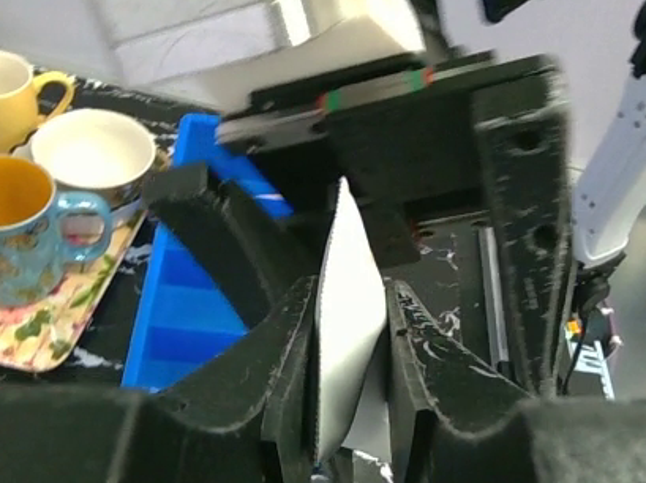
Say the depth of the spot at (492, 390). Answer: 8.0cm.
How far apart are the spot at (248, 417) and the spot at (229, 8) in real space, point to point? Answer: 7.9cm.
What distance separates the spot at (480, 393) from the camera? Answer: 7.9cm.
